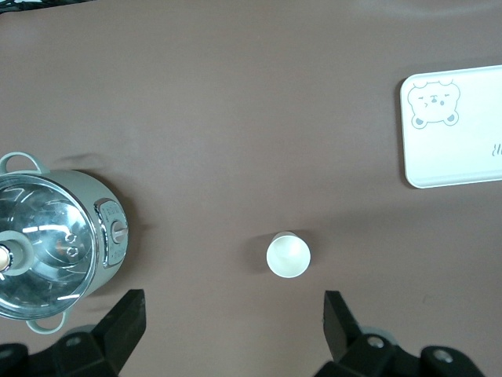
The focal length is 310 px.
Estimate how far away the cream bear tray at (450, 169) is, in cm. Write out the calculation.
Actual size ≈ 22.3 cm
Edge pixels: (449, 70), (457, 184)
Size in pixels = sqrt((457 - 449)^2 + (184 - 70)^2) = 114 px
Distance = focal length * actual size / size in pixels = 310 * 22.3 / 114 = 60.6 cm
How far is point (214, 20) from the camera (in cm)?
58.8
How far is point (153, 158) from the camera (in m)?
0.610
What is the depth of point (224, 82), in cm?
59.7
